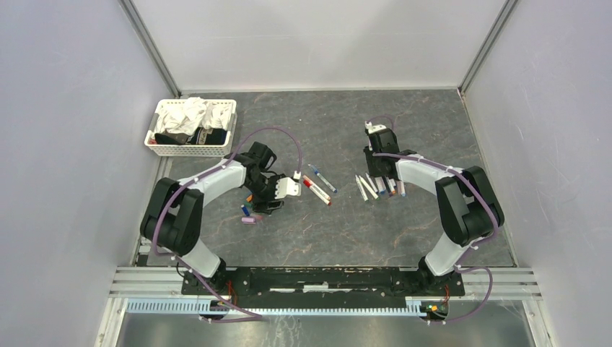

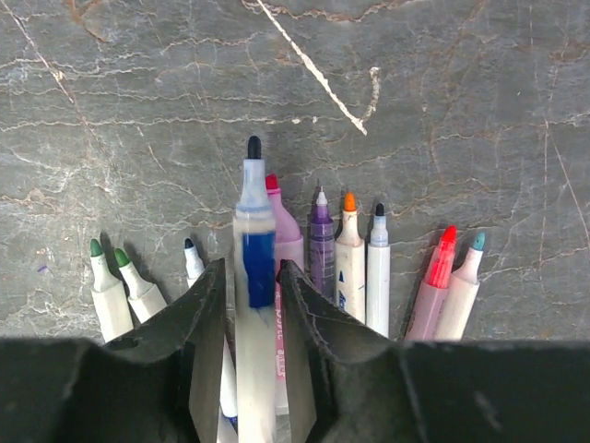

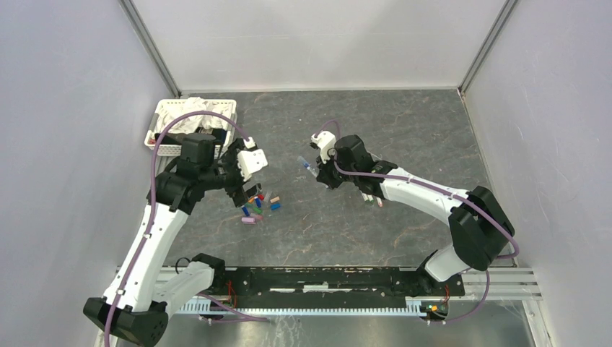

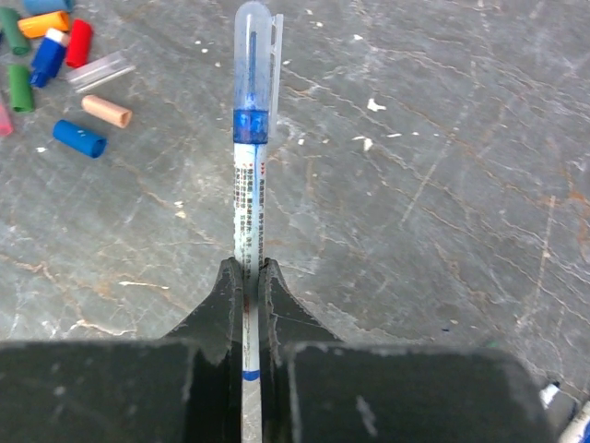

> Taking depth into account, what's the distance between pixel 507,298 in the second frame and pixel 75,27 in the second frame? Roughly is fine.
21 cm
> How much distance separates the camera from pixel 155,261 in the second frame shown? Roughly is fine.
Roughly 16 cm.
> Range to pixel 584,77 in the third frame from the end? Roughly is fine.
Maybe 17 cm.
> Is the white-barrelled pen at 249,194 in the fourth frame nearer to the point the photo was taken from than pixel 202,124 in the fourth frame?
Yes
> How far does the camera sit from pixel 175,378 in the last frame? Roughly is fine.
Roughly 3 cm from the viewpoint.
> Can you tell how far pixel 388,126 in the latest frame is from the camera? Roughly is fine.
Pixel 388,126 in the latest frame sits about 26 cm away.
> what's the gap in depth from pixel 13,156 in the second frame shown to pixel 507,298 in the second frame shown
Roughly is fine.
It's 5 cm deeper.
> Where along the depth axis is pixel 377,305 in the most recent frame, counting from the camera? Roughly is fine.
Roughly 26 cm.
